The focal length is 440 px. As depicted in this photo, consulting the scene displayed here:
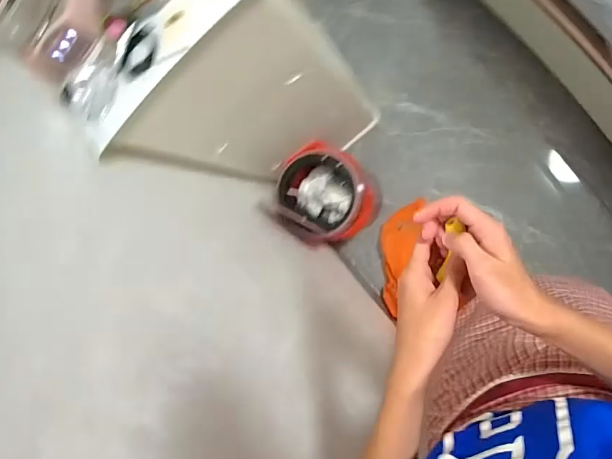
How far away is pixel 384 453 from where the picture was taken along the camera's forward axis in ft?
1.220

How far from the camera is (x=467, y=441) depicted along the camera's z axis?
33.6cm

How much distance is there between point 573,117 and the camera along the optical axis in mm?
1168

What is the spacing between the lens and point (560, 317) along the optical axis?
314 millimetres

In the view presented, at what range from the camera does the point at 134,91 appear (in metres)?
0.661

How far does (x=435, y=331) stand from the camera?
361 millimetres

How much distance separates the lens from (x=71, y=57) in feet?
2.244

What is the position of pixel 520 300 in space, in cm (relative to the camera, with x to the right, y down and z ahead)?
(17.2, 5.8, 32.2)

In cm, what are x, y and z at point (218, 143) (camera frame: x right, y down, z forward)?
(-20.4, -19.0, 97.6)

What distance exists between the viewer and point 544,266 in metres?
1.197

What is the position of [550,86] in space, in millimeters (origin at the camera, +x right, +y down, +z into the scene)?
(751, -470, 1193)

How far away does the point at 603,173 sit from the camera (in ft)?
3.752
